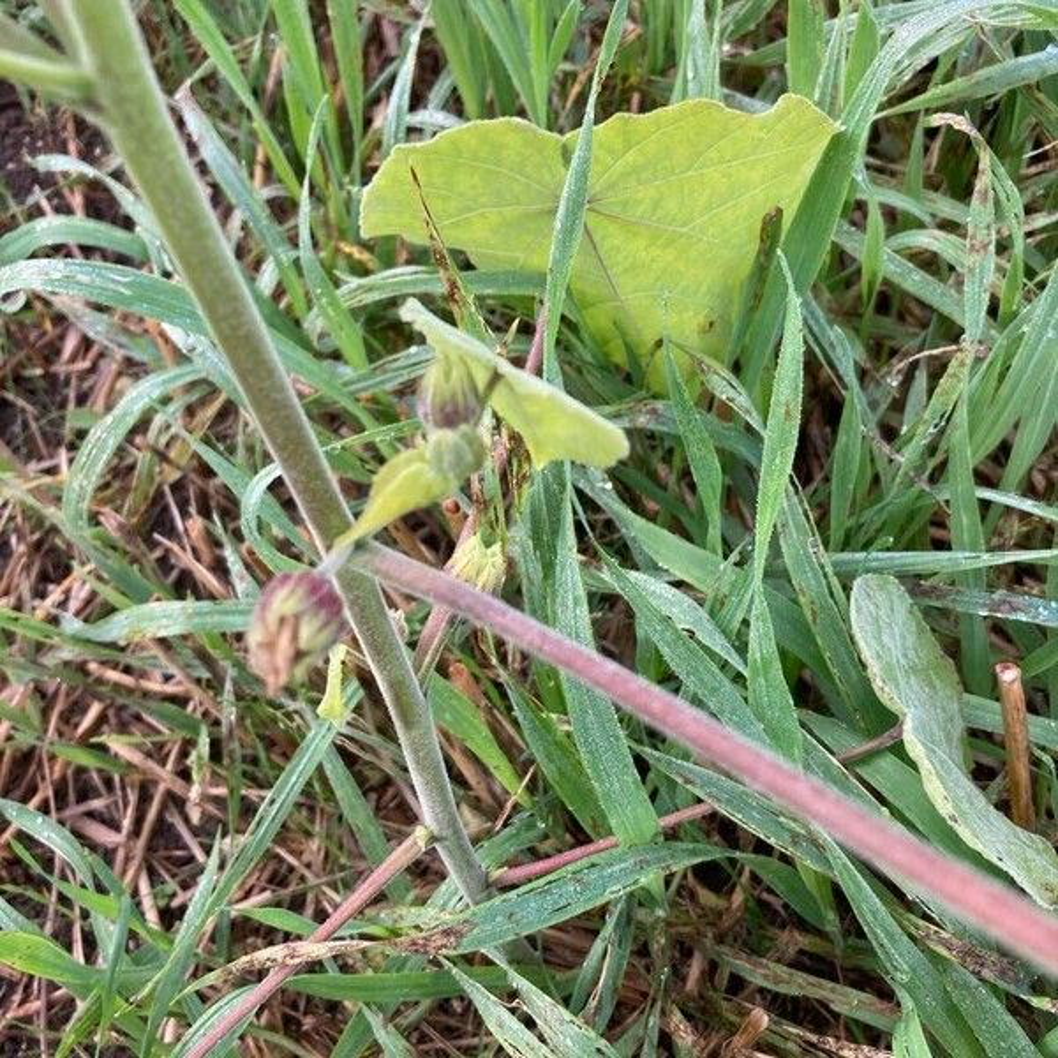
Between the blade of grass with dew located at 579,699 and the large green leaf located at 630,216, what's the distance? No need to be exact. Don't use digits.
Thirteen centimetres.
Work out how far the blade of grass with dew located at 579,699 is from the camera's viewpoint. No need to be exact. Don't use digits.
Forty-eight centimetres.
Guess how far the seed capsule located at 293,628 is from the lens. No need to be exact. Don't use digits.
Thirty-four centimetres.
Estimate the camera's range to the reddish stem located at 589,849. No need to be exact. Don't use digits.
Forty-nine centimetres.
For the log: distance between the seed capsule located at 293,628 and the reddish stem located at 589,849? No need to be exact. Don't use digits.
Seventeen centimetres.
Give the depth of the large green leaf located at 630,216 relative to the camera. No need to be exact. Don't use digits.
Fifty-two centimetres.
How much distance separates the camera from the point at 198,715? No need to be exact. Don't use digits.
Fifty-eight centimetres.
